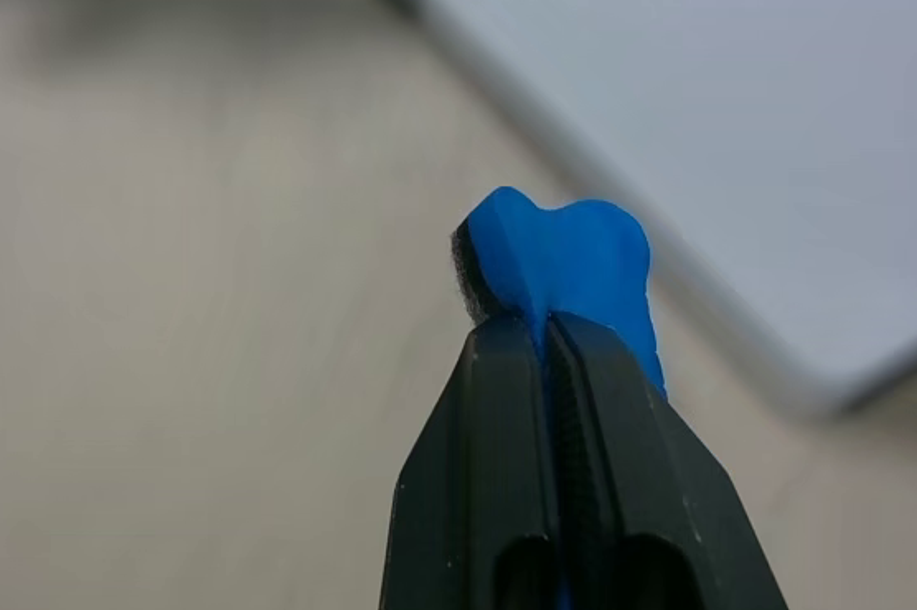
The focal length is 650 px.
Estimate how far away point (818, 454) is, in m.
0.16
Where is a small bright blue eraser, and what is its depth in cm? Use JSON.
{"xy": [563, 266], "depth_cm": 11.2}
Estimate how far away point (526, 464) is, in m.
0.07
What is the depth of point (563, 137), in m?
0.19
